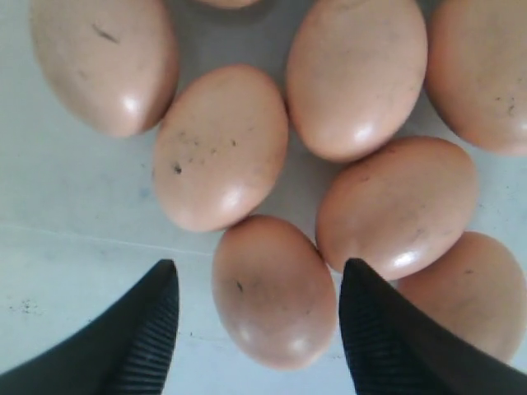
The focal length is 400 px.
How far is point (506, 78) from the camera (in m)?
0.117
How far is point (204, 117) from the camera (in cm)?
11.8
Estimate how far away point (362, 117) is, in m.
0.118
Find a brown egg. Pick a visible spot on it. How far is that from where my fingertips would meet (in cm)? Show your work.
Where the fingertips would meet: at (260, 288), depth ≈ 12.0 cm
Brown egg: at (273, 288), depth ≈ 12.8 cm
Ahead = object depth - fingertip depth = 12.8 - 12.0 = 0.8 cm
Right of the fingertips ≈ 0.4 cm
Down from the fingertips ≈ 0.2 cm
Distance = √(ahead² + right² + down²) = √(0.8² + 0.4² + 0.2²) = 0.9 cm
